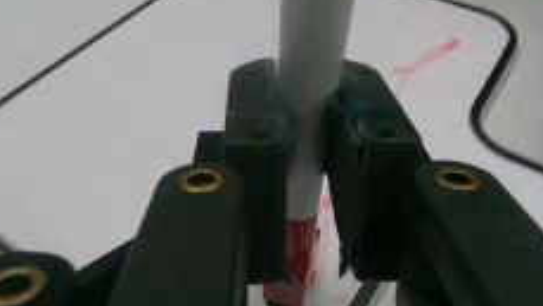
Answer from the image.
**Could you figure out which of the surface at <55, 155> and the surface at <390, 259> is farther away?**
The surface at <55, 155> is deeper.

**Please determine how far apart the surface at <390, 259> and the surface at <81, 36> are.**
Roughly 198 mm in a straight line.

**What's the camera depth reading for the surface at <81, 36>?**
Around 238 mm.

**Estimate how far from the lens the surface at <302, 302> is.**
Looks like 142 mm.

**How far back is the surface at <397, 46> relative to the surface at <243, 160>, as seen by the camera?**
139 mm.

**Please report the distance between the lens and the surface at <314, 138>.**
The depth is 101 mm.

